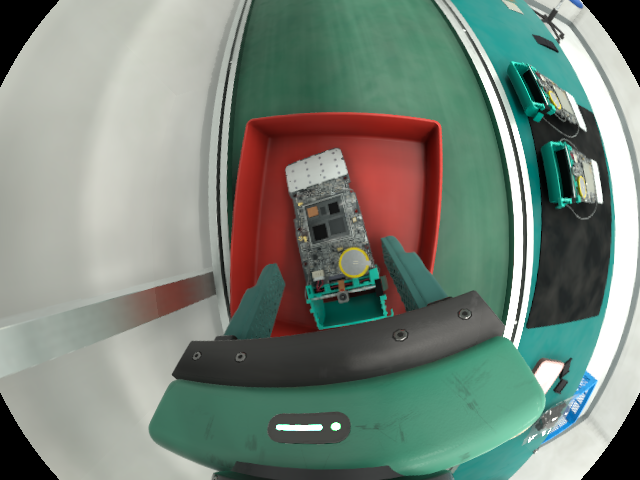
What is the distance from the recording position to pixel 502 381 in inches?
1.06

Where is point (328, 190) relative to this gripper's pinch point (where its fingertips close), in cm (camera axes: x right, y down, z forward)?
(0.0, -6.1, 3.6)

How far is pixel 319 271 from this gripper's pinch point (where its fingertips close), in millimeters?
28

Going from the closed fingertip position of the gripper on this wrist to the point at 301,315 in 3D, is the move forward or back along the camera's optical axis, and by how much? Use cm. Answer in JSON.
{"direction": "forward", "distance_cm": 6.2}

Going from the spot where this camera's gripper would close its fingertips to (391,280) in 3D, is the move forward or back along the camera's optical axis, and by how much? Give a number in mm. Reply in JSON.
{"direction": "forward", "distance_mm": 37}

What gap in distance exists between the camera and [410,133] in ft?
0.530

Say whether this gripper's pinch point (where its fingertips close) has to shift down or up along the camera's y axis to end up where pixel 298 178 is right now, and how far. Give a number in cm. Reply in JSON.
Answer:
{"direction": "up", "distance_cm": 7.5}

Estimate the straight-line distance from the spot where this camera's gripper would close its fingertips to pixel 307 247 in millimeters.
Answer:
40

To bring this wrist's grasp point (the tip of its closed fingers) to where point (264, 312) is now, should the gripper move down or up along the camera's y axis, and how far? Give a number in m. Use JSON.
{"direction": "down", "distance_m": 0.024}

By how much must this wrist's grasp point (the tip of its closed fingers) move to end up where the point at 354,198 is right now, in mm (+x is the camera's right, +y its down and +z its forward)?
(22, -52, 27)

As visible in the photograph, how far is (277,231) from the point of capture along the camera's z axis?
0.703 ft

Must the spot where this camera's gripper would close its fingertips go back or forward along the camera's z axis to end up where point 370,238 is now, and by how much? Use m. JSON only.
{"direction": "forward", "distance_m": 0.040}

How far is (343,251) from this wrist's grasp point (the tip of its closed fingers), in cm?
2.8

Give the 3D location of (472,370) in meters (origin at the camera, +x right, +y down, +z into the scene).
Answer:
(0.035, 0.030, 0.034)

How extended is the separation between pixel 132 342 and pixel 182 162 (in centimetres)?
29.9

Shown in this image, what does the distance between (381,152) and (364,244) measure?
0.090 meters

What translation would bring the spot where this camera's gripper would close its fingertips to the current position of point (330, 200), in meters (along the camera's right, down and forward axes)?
(0.002, -0.051, 0.034)

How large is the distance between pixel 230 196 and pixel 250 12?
1.196 feet

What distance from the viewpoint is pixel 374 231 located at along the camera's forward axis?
191 mm

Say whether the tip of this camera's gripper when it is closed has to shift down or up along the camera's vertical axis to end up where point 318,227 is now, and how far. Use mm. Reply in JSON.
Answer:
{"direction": "up", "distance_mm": 27}
